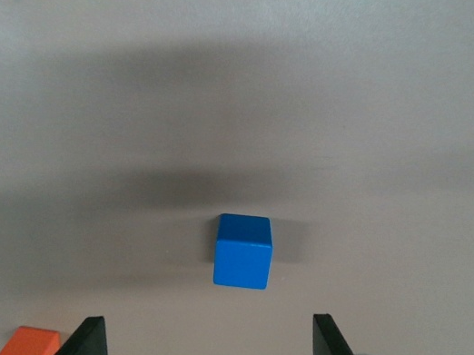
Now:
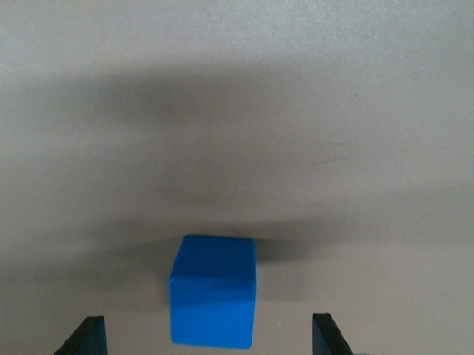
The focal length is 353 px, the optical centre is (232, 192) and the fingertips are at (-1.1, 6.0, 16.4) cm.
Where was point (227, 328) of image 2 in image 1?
[251, 274]
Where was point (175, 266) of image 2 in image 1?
[218, 232]
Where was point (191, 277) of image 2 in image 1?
[229, 239]
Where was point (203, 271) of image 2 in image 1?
[237, 236]
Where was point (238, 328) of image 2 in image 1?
[259, 274]
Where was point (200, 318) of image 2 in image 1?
[233, 267]
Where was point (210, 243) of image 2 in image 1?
[239, 219]
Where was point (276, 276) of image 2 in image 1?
[284, 243]
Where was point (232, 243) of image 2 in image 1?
[255, 220]
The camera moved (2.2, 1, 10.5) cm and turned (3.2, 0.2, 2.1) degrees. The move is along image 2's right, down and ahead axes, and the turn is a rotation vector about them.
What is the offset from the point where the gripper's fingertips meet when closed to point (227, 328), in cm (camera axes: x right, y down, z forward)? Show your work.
Same point in image 1: (251, 274)
Lens distortion: small
Corrected for the turn = (251, 274) rotated by (-3.2, -0.2, -2.1) degrees = (253, 294)
Shift in y = 294 - 328 = -34 px
Pixels from centre = 294 - 192 = 102 px
Depth = (focal length * move down - pixels from centre * move ahead) / shift = (353 * 1 - 102 * 10.5) / (-34) = (353 - 1071) / (-34) = -718 / (-34) = 21.1 cm
Right of the camera = (x - centre x) * depth / focal length = (227 - 232) * 21.1 / 353 = -0.3 cm
Down from the camera = (y - centre y) * depth / focal length = (328 - 192) * 21.1 / 353 = 8.1 cm
Offset = (right, down, depth) - fingertips = (-0.3, 8.1, 21.1) - (-1.1, 6.0, 16.4) = (0.8, 2.1, 4.7) cm
If I closed now, would that point be between the fingertips? no
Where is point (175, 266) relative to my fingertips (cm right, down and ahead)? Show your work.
Same point in image 1: (218, 232)
Lens distortion: small
Corrected for the turn = (218, 232) rotated by (-3.2, -0.2, -2.1) degrees = (218, 253)
Shift in x = 218 - 175 = 43 px
Pixels from centre = 218 - 232 = -14 px
Depth = (focal length * move right - pixels from centre * move ahead) / shift = (353 * 2.2 - (-14) * 10.5) / 43 = (776.6 - (-147)) / 43 = 923.6 / 43 = 21.5 cm
Right of the camera = (x - centre x) * depth / focal length = (175 - 232) * 21.5 / 353 = -3.5 cm
Down from the camera = (y - centre y) * depth / focal length = (266 - 192) * 21.5 / 353 = 4.5 cm
Offset = (right, down, depth) - fingertips = (-3.5, 4.5, 21.5) - (-1.1, 6.0, 16.4) = (-2.4, -1.5, 5.1) cm
If I closed now, would that point be between the fingertips? no
